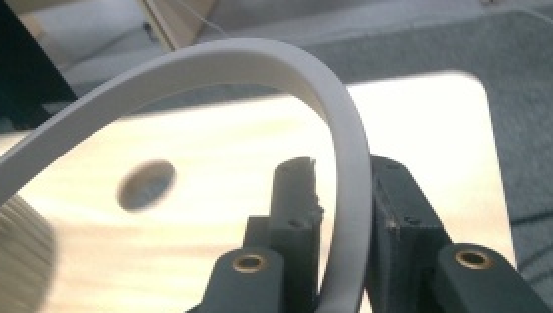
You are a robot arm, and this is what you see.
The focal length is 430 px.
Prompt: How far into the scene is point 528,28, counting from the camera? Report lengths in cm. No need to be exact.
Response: About 125cm.

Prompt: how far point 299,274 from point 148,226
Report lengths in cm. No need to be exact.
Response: That's roughly 26cm.

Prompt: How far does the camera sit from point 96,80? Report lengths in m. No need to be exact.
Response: Somewhere near 1.92m.

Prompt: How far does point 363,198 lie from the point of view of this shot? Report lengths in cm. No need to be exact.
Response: Somewhere near 8cm.

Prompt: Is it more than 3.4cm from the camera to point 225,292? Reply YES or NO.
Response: YES

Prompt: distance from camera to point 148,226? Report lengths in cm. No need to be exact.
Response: Roughly 31cm.

